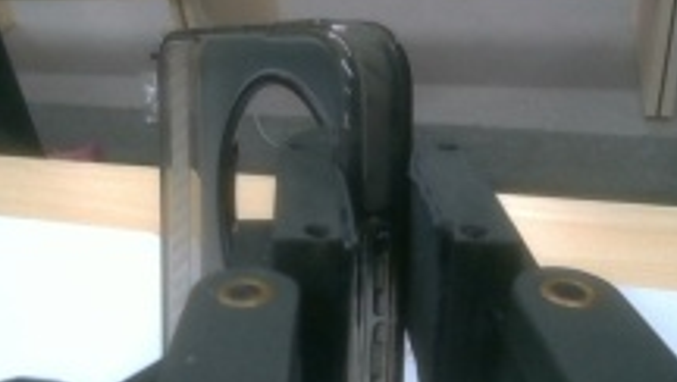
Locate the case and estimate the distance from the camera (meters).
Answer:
(267,108), 0.124 meters

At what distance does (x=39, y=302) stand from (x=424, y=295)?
387 millimetres

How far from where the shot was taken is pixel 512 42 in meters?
2.079

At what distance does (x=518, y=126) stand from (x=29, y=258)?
1.437 metres

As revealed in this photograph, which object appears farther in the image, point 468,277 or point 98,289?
point 98,289

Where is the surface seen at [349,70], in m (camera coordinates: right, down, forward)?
(0.002, -0.018, 0.101)

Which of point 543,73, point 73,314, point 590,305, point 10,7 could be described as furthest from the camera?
point 10,7

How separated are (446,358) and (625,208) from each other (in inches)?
15.53

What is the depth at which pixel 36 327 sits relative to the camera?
1.313 feet

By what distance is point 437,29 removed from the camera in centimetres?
219.9

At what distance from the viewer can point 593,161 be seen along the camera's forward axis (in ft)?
5.177

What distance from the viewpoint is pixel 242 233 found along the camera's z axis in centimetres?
12.8

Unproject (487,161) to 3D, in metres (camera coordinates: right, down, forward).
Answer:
(0.347, -0.072, 1.618)

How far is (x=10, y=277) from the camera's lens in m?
0.438

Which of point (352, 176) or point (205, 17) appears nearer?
point (352, 176)

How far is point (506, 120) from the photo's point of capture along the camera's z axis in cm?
174.5

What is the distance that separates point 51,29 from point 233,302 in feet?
9.184

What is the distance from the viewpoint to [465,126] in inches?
68.38
